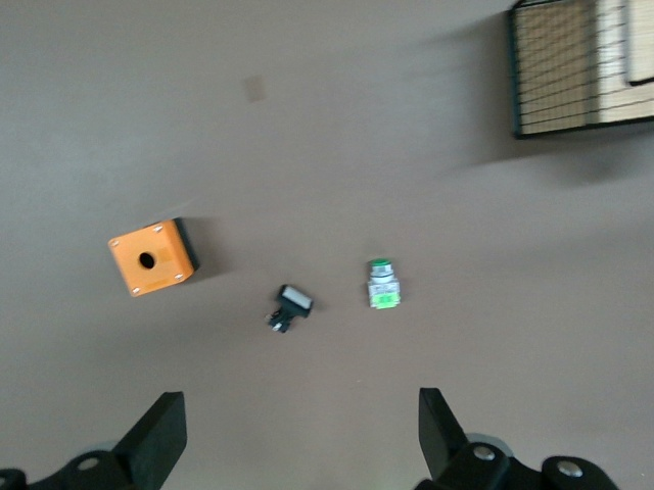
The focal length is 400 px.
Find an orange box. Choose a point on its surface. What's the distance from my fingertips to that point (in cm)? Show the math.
Where the fingertips would meet: at (305, 399), depth: about 16.4 cm
Orange box: at (153, 259), depth: about 49.7 cm
Forward = object depth - fingertip depth = 49.7 - 16.4 = 33.3 cm
Right of the fingertips: about -21.2 cm
Down from the fingertips: about -4.9 cm
Straight-line distance = sqrt(forward^2 + right^2 + down^2) = sqrt(33.3^2 + (-21.2)^2 + (-4.9)^2) = 39.8 cm
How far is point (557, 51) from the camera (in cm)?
43.9
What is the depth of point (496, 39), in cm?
49.4
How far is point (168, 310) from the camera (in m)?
0.568
